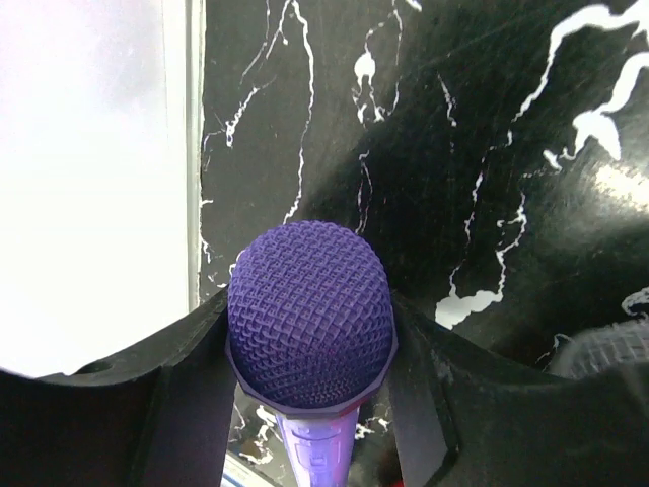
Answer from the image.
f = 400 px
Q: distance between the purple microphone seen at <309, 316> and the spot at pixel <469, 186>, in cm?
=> 5.7 cm
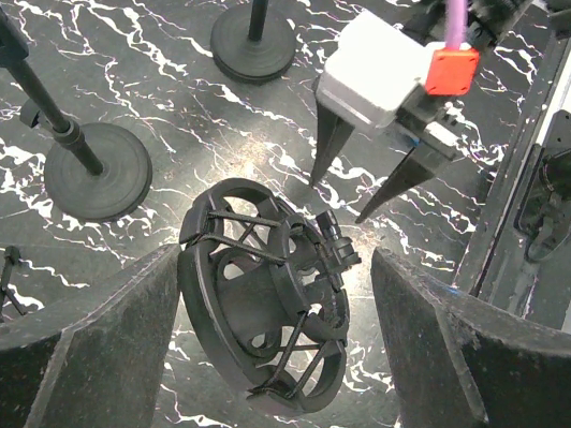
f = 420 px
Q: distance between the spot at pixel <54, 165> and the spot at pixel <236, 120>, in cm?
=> 21.3 cm
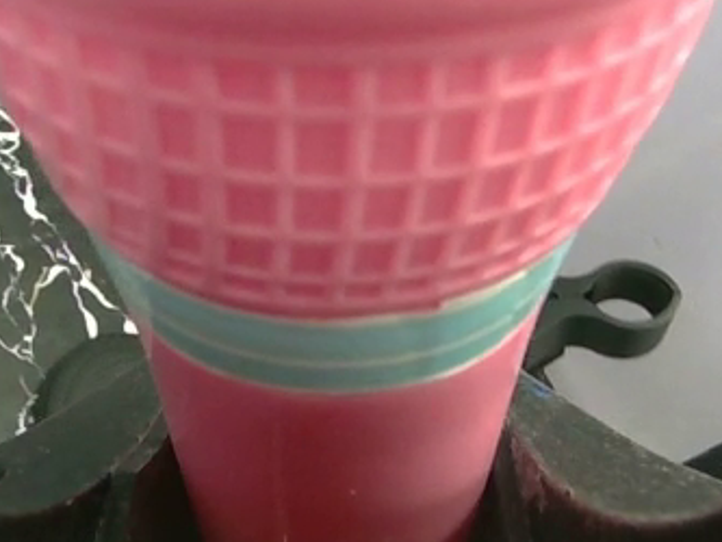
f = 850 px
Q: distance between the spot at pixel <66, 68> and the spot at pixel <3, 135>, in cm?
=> 57.5 cm
